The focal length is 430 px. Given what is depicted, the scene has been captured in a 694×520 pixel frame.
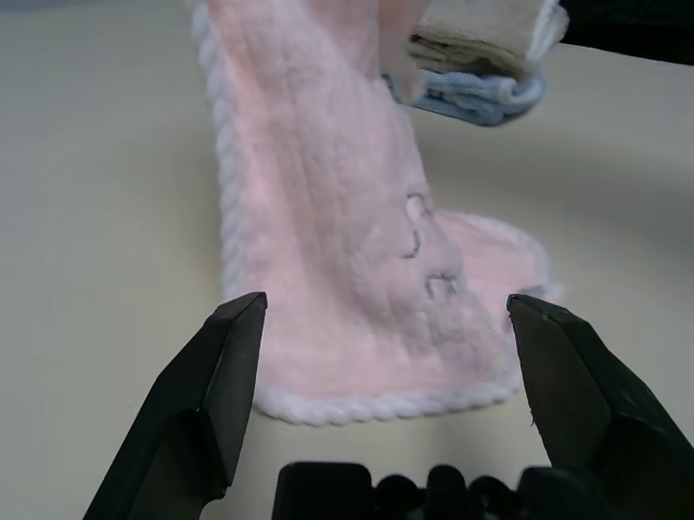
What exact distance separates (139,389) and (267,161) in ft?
0.346

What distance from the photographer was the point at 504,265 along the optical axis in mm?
221

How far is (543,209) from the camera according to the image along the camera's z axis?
26.8 centimetres

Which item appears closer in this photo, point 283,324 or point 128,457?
point 128,457

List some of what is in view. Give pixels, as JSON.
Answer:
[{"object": "towel", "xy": [324, 237]}]

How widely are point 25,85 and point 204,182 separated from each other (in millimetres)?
329

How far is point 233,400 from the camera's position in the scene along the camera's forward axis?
9.2cm

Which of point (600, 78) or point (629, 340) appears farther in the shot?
point (600, 78)

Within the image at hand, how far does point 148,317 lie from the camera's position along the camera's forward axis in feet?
0.660

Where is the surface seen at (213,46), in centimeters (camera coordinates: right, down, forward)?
(-5.1, -8.4, 16.3)

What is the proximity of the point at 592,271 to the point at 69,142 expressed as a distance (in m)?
0.393

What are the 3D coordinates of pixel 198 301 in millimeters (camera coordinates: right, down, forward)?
(-72, 17, 208)

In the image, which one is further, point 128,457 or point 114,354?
point 114,354

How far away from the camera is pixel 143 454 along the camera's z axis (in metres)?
0.065

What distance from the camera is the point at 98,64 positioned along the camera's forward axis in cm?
51.0

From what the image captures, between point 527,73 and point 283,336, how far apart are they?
31.2 cm

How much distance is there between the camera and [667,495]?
2.55 inches

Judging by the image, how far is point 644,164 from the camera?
1.014 ft
